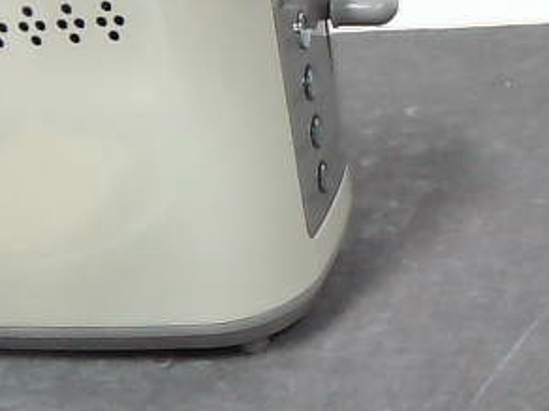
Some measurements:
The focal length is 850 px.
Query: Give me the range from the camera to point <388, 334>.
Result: 36 centimetres
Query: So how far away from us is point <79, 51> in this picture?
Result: 30 centimetres
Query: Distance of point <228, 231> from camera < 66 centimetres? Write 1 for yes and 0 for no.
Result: 1
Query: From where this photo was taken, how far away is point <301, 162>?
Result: 34 centimetres
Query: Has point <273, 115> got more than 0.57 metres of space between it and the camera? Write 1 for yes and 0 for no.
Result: 0
